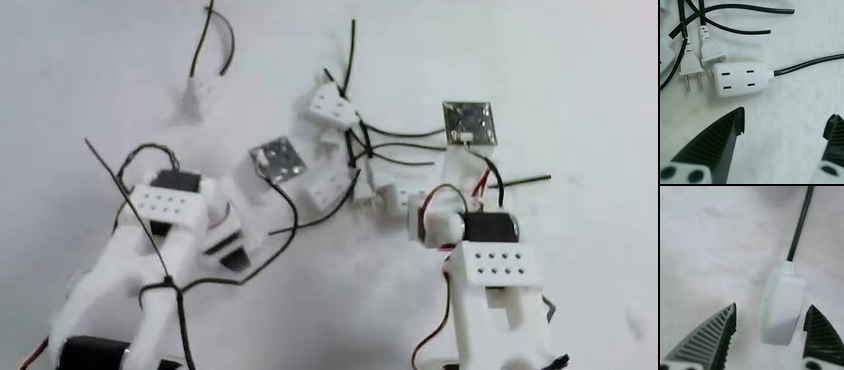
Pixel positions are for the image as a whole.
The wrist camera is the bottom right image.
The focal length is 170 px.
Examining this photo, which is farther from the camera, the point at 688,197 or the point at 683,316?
the point at 683,316

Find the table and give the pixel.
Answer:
(681, 243)

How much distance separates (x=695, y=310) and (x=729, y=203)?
93mm

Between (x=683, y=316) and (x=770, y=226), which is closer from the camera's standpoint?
(x=770, y=226)

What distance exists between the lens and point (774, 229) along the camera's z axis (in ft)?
0.40

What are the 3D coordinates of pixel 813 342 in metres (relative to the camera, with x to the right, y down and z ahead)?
(0.031, 0.033, 0.090)

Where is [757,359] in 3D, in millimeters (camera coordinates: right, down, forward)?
(5, 75, 159)

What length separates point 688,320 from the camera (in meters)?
0.16

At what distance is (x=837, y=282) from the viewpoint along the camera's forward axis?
129mm

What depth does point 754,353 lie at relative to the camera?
6.20 inches

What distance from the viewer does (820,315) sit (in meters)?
0.11

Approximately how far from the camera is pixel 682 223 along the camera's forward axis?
0.13 m

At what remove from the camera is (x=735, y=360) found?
0.532ft

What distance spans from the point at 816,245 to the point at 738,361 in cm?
12.3

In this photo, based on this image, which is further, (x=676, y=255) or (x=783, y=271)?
(x=676, y=255)

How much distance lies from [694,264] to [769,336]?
80 millimetres

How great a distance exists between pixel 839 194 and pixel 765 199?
1.86 inches

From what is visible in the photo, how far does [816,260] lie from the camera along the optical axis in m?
0.13
